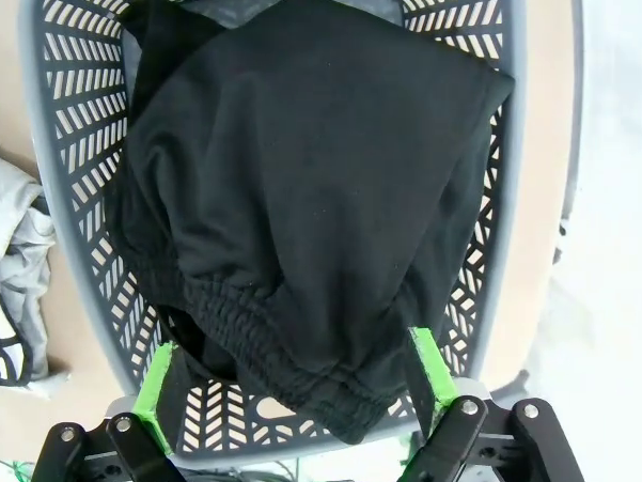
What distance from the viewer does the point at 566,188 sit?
4.548 feet

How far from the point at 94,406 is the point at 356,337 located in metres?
0.35

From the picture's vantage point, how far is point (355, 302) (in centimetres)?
14.4

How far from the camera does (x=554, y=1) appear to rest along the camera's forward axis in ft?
0.86

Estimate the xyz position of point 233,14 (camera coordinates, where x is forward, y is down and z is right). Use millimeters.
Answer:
(224, -152, -58)

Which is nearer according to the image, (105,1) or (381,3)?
(105,1)

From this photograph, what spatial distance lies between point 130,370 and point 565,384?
1.89 meters

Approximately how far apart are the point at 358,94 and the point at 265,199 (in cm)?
5.2

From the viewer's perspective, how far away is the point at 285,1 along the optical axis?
15.2cm

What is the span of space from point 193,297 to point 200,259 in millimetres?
27

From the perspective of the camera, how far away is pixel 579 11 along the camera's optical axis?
1069 mm

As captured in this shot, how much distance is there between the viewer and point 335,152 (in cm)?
13.5

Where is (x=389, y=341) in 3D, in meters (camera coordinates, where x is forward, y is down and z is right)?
(0.150, 0.040, 0.027)

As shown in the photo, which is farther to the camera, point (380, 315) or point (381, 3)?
point (381, 3)

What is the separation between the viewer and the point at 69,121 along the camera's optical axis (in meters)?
0.15

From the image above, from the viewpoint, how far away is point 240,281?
0.17 meters

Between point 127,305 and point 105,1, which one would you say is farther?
point 127,305

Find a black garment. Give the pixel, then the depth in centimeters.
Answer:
(314,183), 13.5 centimeters
